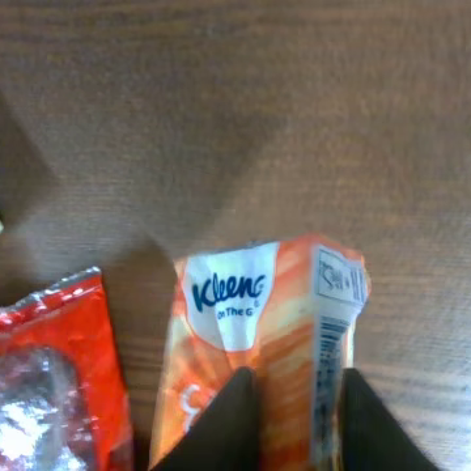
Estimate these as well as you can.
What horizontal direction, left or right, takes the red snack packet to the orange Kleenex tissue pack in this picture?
right
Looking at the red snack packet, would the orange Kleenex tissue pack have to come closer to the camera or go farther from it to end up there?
farther
